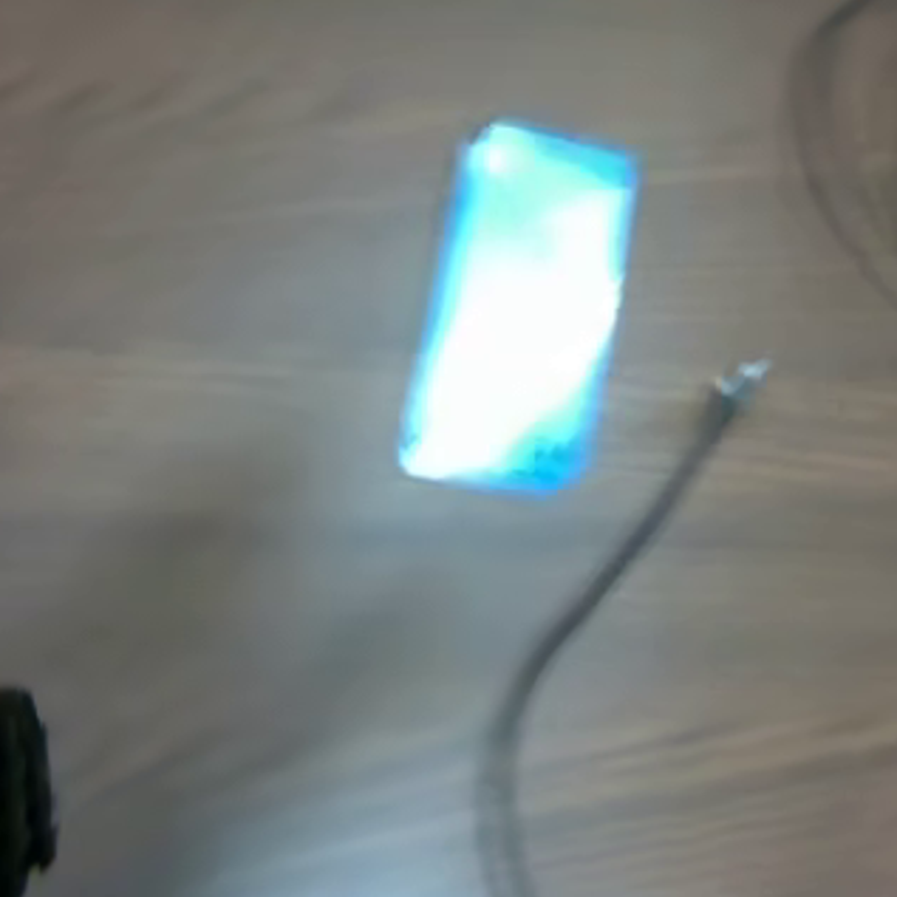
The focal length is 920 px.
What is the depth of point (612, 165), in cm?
44.6
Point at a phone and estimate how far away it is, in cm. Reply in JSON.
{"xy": [505, 391], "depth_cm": 41.8}
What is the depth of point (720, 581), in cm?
43.8
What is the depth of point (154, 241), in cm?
40.1
